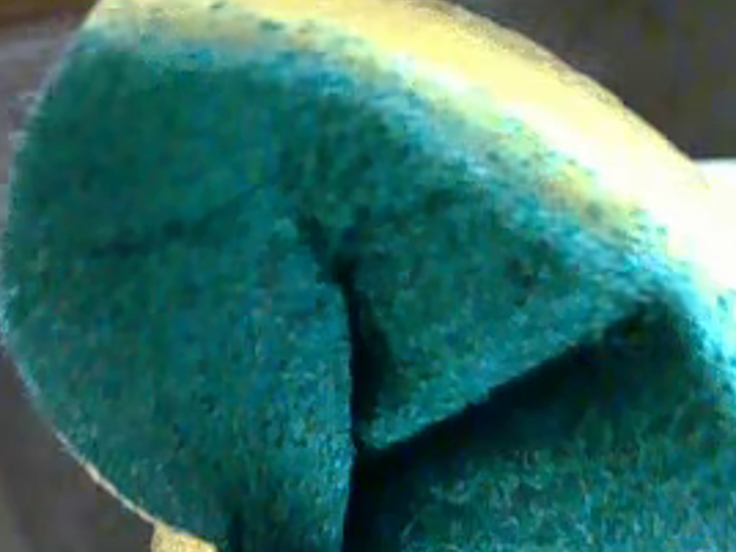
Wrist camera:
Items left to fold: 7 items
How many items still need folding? 7 items
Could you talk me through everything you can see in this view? A soft-looking, teal, speckled surface fills most of the view, with dark creases and a folded flap near the middle. Its upper edge fades into a bright pale yellow and white curved band. The background in the corners is dark grey and brownish, and the whole picture is rather blurry.
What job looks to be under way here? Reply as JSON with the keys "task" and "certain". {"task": "unclear, possibly handling a soft, folded teal item", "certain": false}
What's the depth to the spot at column 372, row 322? (Unit: mm) 78mm or so.
Is point column 311, row 127 less than 30mm out from the lens? Write 1 for yes and 0 for no. 0
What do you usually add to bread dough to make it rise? Yeast
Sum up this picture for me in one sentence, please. It is a blurry close-up of a teal, fabric-like item with deep folds and a pale yellow curved edge.
